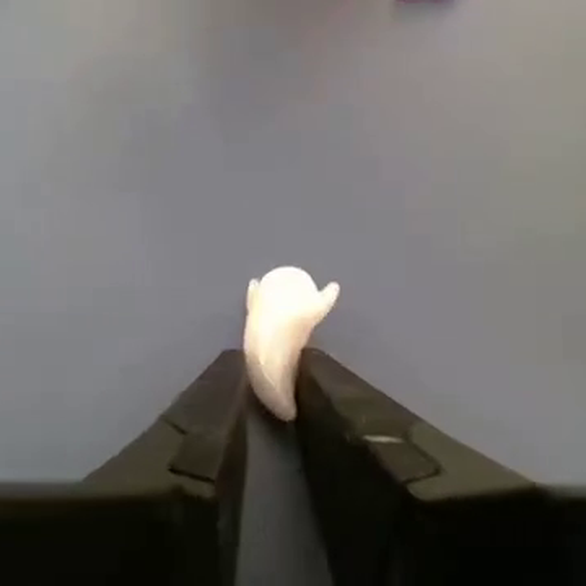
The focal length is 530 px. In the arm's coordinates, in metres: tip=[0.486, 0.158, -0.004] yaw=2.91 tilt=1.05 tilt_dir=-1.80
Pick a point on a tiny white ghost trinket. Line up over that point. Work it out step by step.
Tiny white ghost trinket: at (285, 334)
Going straight down, the gripper lands at: (273, 388)
Error right in the picture ≈ 0.003 m
Error up in the picture ≈ 0.010 m
Picture right, in the arm's axes = (cos(yaw), sin(yaw)) = (cos(2.91), sin(2.91)) = (-0.973, 0.230)
Picture up, in the arm's axes = (-sin(yaw), cos(yaw)) = (-0.230, -0.973)
Move = error right × picture right + error up × picture up = 0.003 × (-0.973, 0.230) + 0.010 × (-0.230, -0.973) = (-0.005, -0.009) m
New position = tip + move = (0.486, 0.158) + (-0.005, -0.009) = (0.481, 0.149) m
Distance to move = √((-0.005)² + (-0.009)²) = 0.010 m
Lined up to begin with (within 0.02 m)? 0.010 < 0.02, so yes
